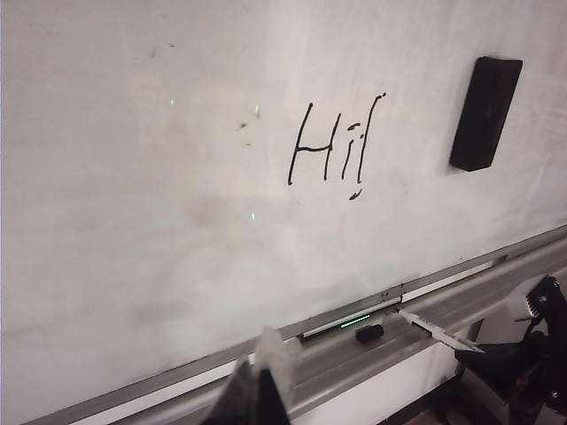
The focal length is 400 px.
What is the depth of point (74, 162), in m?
0.252
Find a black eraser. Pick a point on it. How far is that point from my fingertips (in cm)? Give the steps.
Where the fingertips would meet: at (251, 374), depth ≈ 9.5 cm
Black eraser: at (494, 77), depth ≈ 43.7 cm
Ahead = object depth − fingertip depth = 43.7 − 9.5 = 34.2 cm
Right of the fingertips ≈ 22.9 cm
Down from the fingertips ≈ -18.5 cm
Total distance = √(ahead² + right² + down²) = √(34.2² + 22.9² + (-18.5)²) = 45.1 cm
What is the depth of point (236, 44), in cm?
27.8
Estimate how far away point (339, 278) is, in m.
0.468
